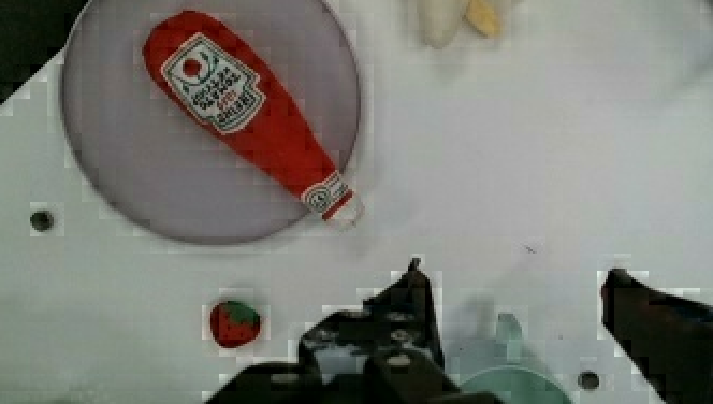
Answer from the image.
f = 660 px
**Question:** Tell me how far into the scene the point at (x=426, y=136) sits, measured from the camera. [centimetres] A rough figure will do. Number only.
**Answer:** 55

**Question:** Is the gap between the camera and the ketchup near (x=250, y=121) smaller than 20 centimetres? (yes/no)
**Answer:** no

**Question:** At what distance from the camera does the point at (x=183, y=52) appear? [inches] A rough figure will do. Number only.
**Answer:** 20

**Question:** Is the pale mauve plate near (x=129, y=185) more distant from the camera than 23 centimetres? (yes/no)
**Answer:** yes

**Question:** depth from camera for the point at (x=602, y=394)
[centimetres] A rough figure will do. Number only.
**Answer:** 54

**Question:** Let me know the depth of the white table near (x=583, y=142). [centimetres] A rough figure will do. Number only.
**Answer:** 54

